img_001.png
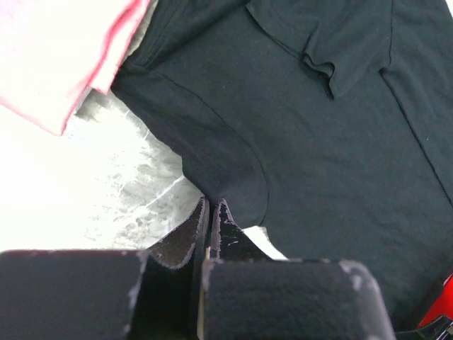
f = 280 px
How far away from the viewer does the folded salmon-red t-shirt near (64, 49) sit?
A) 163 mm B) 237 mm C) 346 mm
A

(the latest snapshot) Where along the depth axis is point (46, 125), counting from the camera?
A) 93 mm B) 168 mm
B

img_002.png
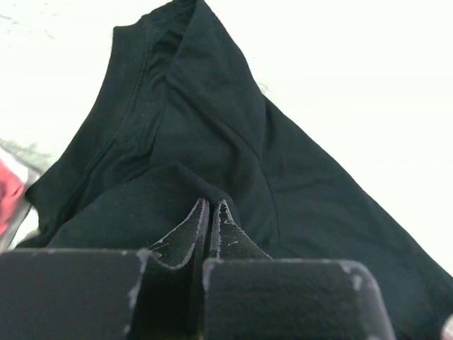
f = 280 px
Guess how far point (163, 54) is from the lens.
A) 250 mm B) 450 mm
A

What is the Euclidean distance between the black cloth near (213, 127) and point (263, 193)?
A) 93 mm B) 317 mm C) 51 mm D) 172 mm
A

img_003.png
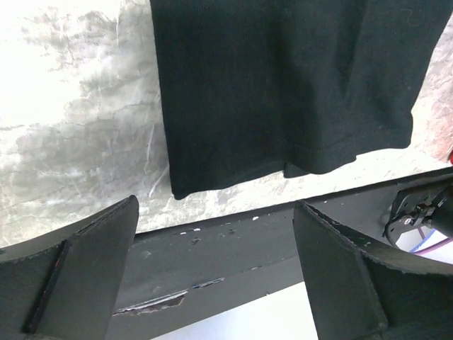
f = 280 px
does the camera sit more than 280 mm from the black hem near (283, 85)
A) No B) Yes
A

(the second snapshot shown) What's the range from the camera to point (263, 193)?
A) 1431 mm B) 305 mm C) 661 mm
B

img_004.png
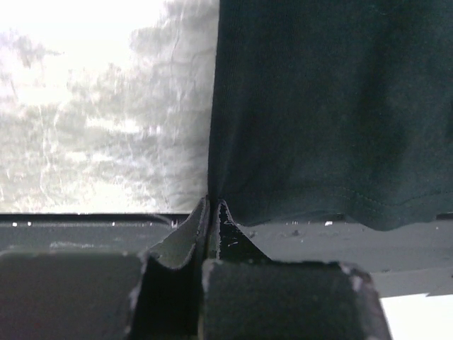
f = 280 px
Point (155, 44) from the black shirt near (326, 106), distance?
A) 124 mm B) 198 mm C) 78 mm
C

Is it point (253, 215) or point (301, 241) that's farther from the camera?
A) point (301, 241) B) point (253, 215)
A

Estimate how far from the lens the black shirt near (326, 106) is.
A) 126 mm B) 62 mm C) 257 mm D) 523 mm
A

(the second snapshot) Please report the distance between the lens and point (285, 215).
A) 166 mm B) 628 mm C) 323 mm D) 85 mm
C

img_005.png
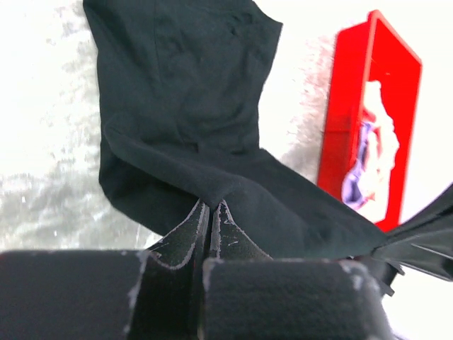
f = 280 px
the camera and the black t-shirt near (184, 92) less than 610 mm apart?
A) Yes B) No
A

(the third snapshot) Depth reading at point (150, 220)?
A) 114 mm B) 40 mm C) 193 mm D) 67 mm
C

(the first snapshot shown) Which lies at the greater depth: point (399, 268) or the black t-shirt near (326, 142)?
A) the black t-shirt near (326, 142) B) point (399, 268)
B

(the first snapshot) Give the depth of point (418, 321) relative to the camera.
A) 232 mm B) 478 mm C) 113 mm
B

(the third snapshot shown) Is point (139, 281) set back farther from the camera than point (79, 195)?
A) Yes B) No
A

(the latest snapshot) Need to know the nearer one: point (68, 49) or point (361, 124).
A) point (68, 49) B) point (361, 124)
A

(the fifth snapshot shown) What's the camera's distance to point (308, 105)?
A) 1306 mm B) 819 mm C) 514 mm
C

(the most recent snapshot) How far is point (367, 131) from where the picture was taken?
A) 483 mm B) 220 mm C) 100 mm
A

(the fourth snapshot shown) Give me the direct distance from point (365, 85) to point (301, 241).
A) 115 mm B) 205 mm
A

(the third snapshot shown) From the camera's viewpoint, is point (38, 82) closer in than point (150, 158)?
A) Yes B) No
A

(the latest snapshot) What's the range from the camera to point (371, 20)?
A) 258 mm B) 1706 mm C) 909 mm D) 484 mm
D

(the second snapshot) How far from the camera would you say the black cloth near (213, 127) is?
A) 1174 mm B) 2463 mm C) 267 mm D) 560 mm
C

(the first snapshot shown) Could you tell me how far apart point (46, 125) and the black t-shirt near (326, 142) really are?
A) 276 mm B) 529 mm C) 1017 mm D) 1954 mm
A

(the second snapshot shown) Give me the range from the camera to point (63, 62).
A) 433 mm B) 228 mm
B

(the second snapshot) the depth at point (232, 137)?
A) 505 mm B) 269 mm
B

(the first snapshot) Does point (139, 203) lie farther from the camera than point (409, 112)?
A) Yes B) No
B

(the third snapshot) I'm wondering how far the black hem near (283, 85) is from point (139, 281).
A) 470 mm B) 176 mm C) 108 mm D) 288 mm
B

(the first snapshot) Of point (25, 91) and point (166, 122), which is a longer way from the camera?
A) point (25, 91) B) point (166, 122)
B

